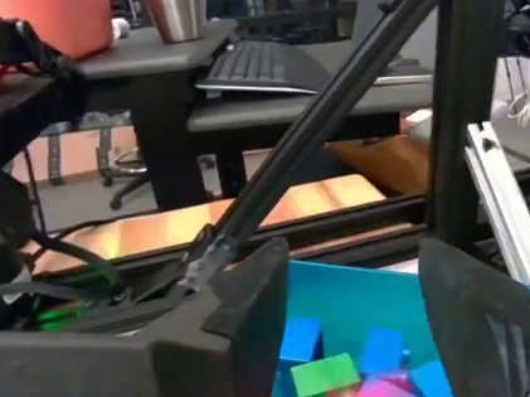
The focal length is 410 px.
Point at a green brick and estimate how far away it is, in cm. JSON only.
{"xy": [322, 376], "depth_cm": 20.3}
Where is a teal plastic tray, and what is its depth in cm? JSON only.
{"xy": [361, 299], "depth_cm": 22.9}
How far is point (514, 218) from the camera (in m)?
0.28
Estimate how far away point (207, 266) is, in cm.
28.3
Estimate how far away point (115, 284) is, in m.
0.30
